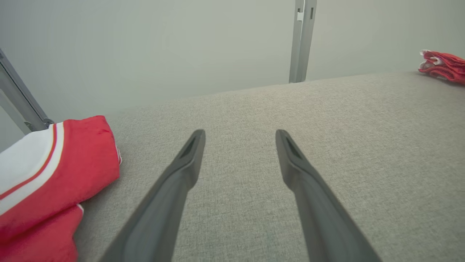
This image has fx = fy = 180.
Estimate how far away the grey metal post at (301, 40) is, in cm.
66.3
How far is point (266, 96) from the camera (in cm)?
35.1
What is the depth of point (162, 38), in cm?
57.4
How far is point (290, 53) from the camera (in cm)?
65.8
